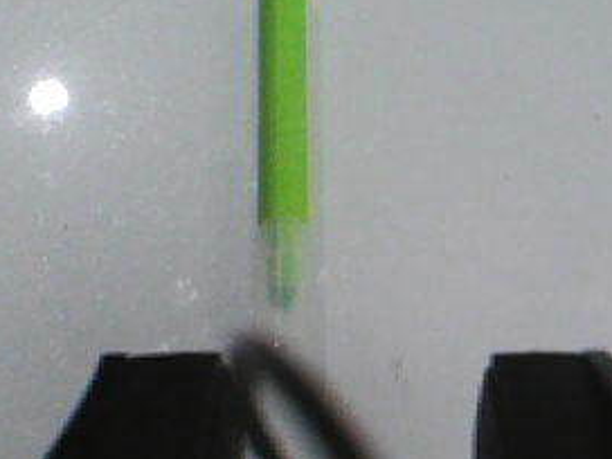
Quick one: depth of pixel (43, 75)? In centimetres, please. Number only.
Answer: 36.5
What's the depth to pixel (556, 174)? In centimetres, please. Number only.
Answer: 34.7
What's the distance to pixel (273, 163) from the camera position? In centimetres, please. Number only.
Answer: 34.3
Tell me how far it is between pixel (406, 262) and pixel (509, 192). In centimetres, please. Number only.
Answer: 4.0
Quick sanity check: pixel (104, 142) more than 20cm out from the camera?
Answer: yes
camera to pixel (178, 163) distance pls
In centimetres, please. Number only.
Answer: 35.1
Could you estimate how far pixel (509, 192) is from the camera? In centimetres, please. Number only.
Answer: 34.5
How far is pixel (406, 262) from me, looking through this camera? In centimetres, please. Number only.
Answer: 33.6
